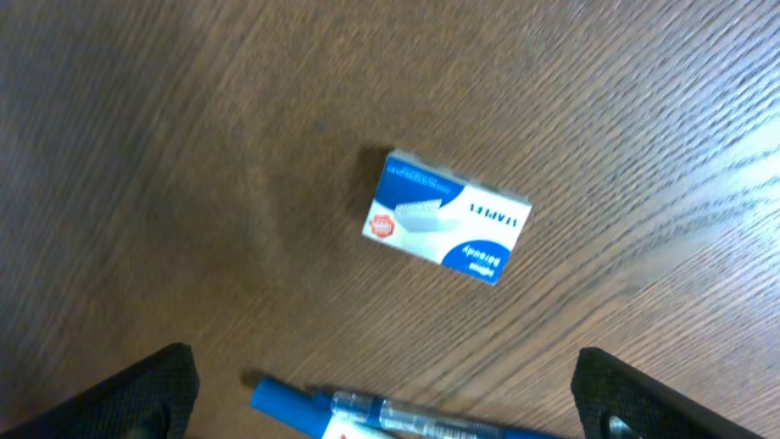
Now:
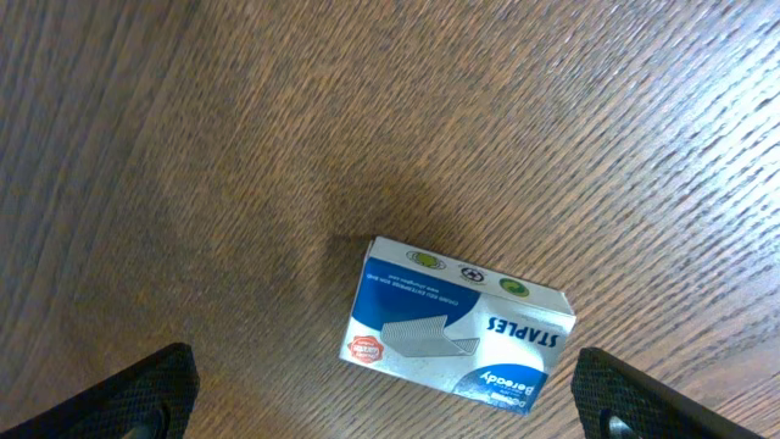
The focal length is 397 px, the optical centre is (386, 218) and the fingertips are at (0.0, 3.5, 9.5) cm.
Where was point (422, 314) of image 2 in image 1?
[424, 198]
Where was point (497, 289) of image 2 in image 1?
[478, 185]
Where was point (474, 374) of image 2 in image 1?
[458, 248]
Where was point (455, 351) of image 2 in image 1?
[445, 228]
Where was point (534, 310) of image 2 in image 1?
[502, 199]
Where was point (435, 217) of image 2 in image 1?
[437, 136]
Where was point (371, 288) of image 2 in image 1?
[389, 178]
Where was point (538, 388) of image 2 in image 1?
[502, 262]
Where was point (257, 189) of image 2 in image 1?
[311, 111]
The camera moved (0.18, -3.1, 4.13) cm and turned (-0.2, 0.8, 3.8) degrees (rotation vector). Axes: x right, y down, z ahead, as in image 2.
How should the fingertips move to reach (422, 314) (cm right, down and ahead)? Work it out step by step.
Same point in image 1: (424, 198)
Lens distortion: small
Corrected for the turn = (424, 198) rotated by (0.2, -0.8, -3.8) degrees = (417, 194)
Shift in y = 194 - 314 = -120 px
Pixels from centre = 194 - 218 = -24 px
Depth = (focal length · move down - pixels from centre · move ahead) / shift = (397 · (-3.1) - (-24) · 4.13) / (-120) = (-1230.7 - (-99.12)) / (-120) = -1131.58 / (-120) = 9.4 cm
Right of the camera = (x - centre x) · depth / focal length = (422 - 386) · 9.4 / 397 = 0.9 cm
Down from the camera = (y - centre y) · depth / focal length = (314 - 218) · 9.4 / 397 = 2.3 cm
From the fingertips = (right, down, depth) - fingertips = (0.9, 2.3, 9.4) - (0.0, 3.5, 9.5) = (0.9, -1.2, -0.1) cm
Between the fingers? maybe
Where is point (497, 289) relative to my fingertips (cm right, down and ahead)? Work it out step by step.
Same point in image 1: (478, 185)
Lens distortion: small
Corrected for the turn = (478, 185) rotated by (0.2, -0.8, -3.8) degrees = (470, 178)
Shift in y = 178 - 289 = -111 px
Pixels from centre = 178 - 218 = -40 px
Depth = (focal length · move down - pixels from centre · move ahead) / shift = (397 · (-3.1) - (-40) · 4.13) / (-111) = (-1230.7 - (-165.2)) / (-111) = -1065.5 / (-111) = 9.6 cm
Right of the camera = (x - centre x) · depth / focal length = (497 - 386) · 9.6 / 397 = 2.7 cm
Down from the camera = (y - centre y) · depth / focal length = (289 - 218) · 9.6 / 397 = 1.7 cm
From the fingertips = (right, down, depth) - fingertips = (2.7, 1.7, 9.6) - (0.0, 3.5, 9.5) = (2.7, -1.8, 0.1) cm
Between the fingers? maybe
